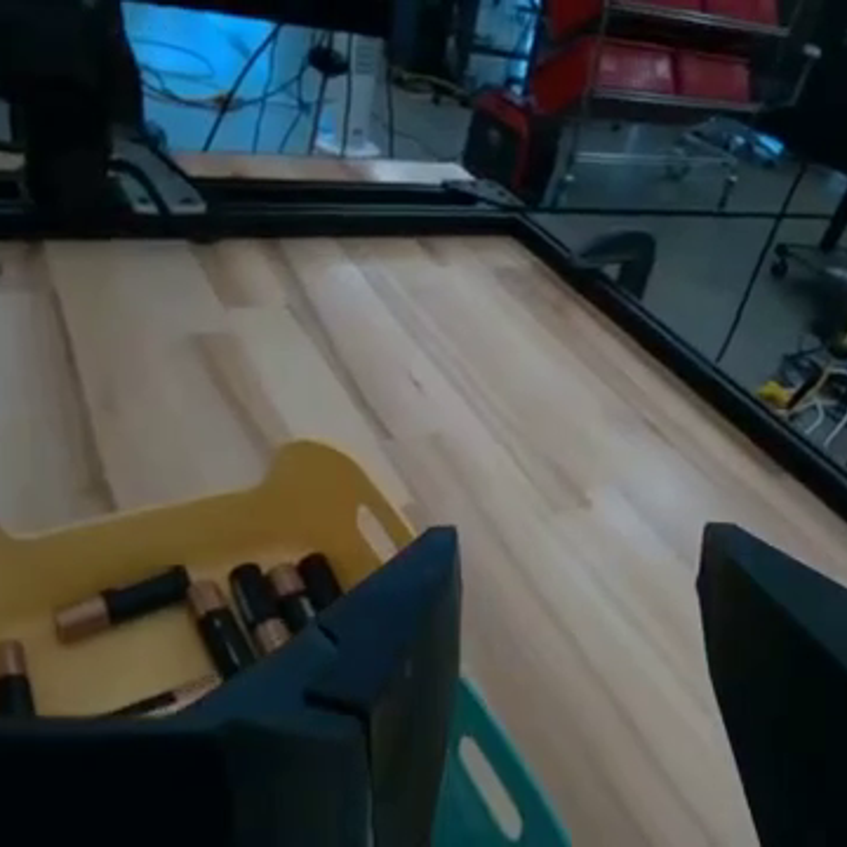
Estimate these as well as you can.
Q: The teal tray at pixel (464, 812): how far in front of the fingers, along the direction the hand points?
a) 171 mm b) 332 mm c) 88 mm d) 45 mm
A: c) 88 mm
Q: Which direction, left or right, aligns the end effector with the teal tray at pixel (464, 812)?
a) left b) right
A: a) left
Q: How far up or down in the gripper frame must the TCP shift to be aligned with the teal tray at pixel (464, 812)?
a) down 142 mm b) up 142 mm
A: a) down 142 mm
